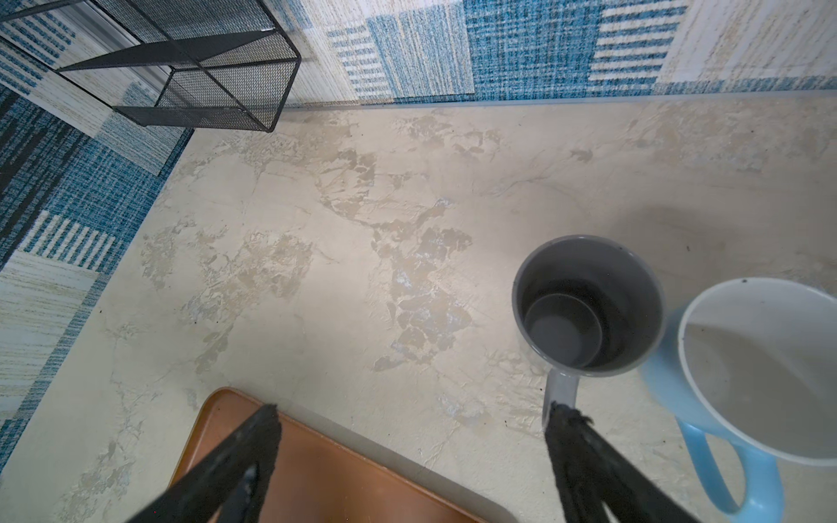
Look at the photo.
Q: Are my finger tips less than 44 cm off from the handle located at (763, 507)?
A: yes
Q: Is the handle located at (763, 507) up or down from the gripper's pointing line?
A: In the gripper's own frame, the vertical direction toward the handle located at (763, 507) is down.
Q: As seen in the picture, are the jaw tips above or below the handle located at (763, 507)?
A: The jaw tips appear above the handle located at (763, 507) in the picture.
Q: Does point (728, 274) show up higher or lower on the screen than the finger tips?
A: Point (728, 274) is higher in the image.
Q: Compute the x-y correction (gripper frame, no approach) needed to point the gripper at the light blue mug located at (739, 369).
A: The gripper should go 24.5 cm to the right and 8.1 cm down.
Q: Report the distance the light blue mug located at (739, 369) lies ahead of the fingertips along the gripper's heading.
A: It's 9.7 cm.
